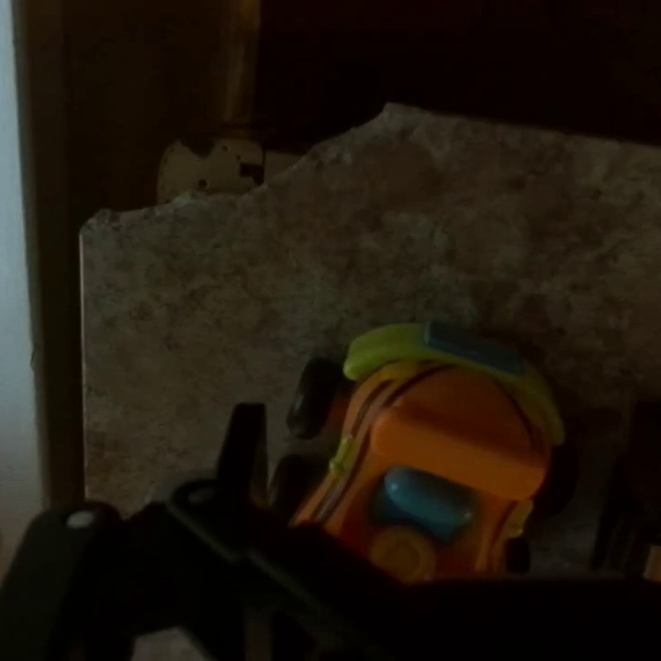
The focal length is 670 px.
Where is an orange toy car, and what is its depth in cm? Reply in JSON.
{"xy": [436, 416], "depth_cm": 18.1}
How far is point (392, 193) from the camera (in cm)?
21.9
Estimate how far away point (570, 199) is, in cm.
21.0
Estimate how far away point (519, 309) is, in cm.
22.6
